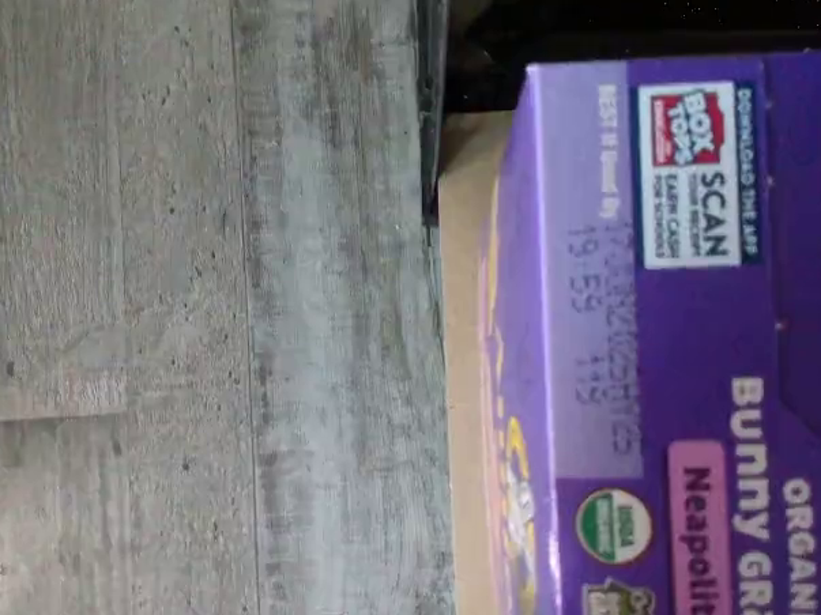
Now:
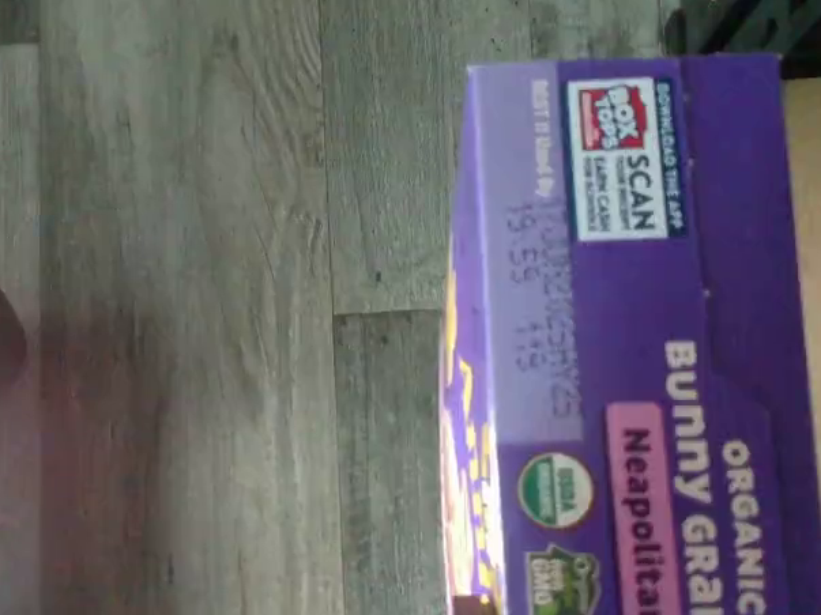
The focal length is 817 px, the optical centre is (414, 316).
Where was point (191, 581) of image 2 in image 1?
out of view
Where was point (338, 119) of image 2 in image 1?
out of view
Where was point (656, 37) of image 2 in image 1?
[407, 30]
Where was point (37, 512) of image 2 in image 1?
out of view
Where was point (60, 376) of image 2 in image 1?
out of view
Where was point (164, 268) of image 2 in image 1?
out of view
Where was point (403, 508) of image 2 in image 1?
out of view
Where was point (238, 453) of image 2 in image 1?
out of view
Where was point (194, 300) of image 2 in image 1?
out of view
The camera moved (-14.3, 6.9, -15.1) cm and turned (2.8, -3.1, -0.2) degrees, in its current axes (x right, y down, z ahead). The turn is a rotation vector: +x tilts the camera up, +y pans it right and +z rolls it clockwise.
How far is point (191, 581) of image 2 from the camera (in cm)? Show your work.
In image 1: out of view, so can't triangulate
Estimated depth ~ 52.7 cm
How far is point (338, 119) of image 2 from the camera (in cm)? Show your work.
In image 1: out of view, so can't triangulate
Estimated depth ~ 55.3 cm
